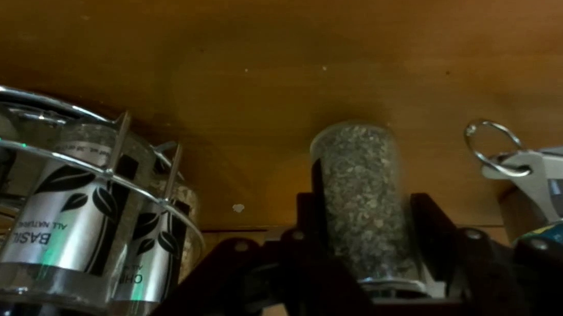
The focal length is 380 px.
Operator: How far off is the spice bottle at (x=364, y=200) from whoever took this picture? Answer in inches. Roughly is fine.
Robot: Depth: 6 in.
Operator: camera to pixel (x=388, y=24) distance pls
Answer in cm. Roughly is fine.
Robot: Looks like 14 cm.
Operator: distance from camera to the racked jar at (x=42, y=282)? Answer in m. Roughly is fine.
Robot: 0.14 m from the camera.
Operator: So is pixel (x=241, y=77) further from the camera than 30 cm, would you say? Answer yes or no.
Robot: no
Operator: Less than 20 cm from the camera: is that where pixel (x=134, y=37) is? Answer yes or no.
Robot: yes
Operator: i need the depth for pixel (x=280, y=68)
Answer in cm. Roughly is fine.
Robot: About 16 cm from the camera.
